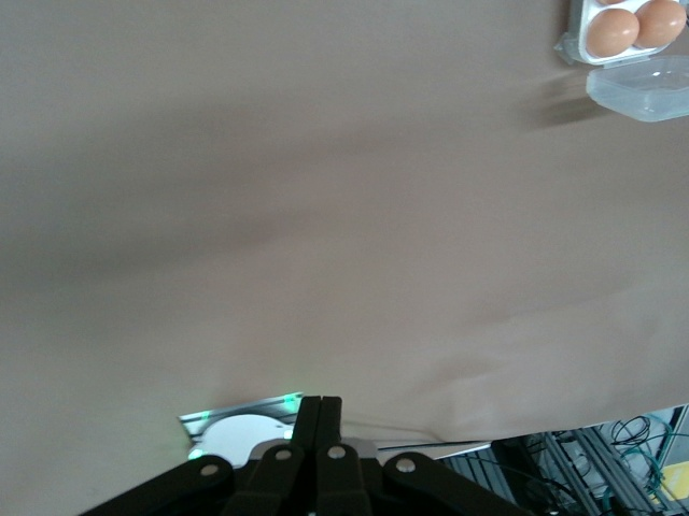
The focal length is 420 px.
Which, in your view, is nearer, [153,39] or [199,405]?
[153,39]

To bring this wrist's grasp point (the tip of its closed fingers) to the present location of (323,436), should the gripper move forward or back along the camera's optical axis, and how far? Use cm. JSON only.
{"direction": "back", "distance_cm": 3.4}

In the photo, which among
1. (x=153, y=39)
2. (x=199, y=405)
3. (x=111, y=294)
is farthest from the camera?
(x=199, y=405)

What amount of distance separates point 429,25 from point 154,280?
16.49 inches

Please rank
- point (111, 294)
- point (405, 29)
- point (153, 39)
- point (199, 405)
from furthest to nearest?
point (199, 405) → point (111, 294) → point (405, 29) → point (153, 39)

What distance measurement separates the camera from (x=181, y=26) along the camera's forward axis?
378 mm

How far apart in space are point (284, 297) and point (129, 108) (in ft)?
0.91

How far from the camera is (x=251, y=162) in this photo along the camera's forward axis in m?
0.45

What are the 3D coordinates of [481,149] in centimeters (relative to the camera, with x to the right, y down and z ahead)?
(15.5, -13.1, 48.1)

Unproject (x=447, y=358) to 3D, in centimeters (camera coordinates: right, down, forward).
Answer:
(15.6, 15.1, 65.4)

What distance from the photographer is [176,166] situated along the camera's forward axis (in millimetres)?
442

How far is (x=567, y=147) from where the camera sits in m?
0.49

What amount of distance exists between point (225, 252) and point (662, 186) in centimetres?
56.9

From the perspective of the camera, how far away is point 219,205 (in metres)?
0.47

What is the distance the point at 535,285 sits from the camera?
60.2 centimetres

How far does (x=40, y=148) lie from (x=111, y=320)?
22.2cm

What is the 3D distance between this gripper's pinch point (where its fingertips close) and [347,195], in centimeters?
35.3

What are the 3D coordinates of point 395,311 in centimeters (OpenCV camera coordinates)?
(6.7, 6.9, 58.9)

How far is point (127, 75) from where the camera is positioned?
0.39 meters

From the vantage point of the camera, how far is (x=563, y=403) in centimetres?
76.1

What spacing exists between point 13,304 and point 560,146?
0.68 metres

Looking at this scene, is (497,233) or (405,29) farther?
(497,233)

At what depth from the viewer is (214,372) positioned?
602mm

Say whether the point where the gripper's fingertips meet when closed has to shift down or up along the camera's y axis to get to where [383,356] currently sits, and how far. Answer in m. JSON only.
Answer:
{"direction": "down", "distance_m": 0.080}

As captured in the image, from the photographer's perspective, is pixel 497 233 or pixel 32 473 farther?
pixel 32 473

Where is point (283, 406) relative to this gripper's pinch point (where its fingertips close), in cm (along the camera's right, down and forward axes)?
(-9.1, 16.6, 49.4)

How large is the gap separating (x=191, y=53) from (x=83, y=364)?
1.422 ft
